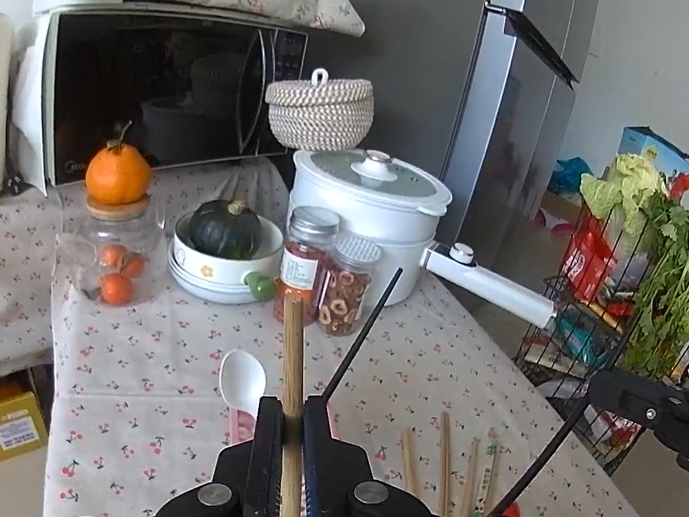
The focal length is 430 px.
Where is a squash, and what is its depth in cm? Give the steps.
Pixel: (223, 228)
Opposite edges: (189, 229), (262, 229)
Size in pixels = 262 - 189 = 73 px
Physical size ≈ 9.7 cm
Distance = focal length × physical size / size in pixels = 430 × 9.7 / 73 = 57.1 cm
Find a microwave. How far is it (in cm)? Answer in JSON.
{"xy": [176, 79], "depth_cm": 56.6}
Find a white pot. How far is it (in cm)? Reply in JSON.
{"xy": [389, 202], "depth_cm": 51.0}
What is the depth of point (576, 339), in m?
0.588
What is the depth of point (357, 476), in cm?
8.4
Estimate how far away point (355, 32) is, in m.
0.661
